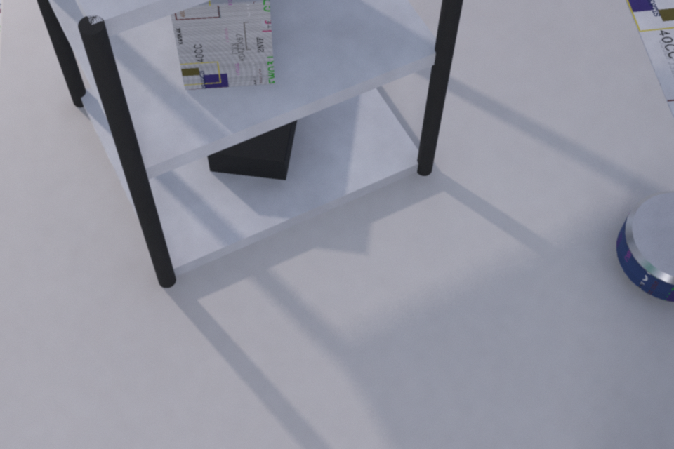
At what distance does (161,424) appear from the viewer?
2.231 feet

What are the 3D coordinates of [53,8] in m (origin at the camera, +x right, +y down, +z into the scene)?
(-0.204, -0.156, 0.684)

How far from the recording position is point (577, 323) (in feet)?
2.38

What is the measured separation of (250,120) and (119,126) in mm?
104

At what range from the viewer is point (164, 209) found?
2.483 ft

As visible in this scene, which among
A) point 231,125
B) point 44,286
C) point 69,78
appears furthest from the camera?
point 69,78

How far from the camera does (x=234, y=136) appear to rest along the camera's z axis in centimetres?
63.0

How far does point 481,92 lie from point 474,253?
0.16m

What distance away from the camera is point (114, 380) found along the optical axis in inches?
27.41

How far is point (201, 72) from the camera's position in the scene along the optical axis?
63.0 cm

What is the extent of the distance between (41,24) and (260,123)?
13.53 inches

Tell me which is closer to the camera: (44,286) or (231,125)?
(231,125)

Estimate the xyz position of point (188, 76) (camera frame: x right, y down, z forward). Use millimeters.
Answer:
(-99, -98, 632)

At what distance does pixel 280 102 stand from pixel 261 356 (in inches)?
7.62

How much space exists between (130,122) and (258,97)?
0.359ft

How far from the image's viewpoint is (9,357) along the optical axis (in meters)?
0.70

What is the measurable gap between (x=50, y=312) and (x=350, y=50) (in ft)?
0.99

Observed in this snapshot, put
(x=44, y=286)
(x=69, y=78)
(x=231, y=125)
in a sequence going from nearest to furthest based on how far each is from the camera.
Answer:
(x=231, y=125)
(x=44, y=286)
(x=69, y=78)

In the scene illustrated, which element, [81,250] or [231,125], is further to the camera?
[81,250]

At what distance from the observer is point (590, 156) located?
0.81 meters

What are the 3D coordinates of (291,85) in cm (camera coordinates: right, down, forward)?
(-3.1, -9.5, 64.8)

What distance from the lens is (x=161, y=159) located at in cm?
61.5
